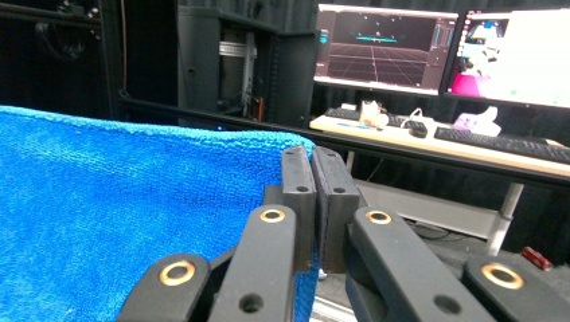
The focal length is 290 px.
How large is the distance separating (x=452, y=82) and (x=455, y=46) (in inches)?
5.98

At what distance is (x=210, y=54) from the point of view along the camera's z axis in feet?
4.545

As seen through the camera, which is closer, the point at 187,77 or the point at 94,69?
the point at 94,69

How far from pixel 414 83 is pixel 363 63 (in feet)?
0.825

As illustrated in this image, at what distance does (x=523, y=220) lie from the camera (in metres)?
1.641

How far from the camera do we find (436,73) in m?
1.307

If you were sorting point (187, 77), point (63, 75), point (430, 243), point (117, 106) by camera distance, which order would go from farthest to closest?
1. point (430, 243)
2. point (187, 77)
3. point (117, 106)
4. point (63, 75)

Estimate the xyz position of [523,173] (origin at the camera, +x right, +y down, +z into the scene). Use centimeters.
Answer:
(66.6, 3.6, 80.7)

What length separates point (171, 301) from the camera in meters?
0.049

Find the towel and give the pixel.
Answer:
[133,215]

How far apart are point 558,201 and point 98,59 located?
7.806 ft

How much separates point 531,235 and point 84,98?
94.97 inches

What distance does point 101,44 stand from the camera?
47.36 inches

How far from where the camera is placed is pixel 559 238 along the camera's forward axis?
63.08 inches

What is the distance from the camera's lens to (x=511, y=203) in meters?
1.275

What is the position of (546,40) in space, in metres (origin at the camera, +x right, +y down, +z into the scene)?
(0.983, -0.451, 1.091)

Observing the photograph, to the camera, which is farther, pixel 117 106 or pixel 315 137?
pixel 117 106

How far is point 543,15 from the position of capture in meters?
1.083
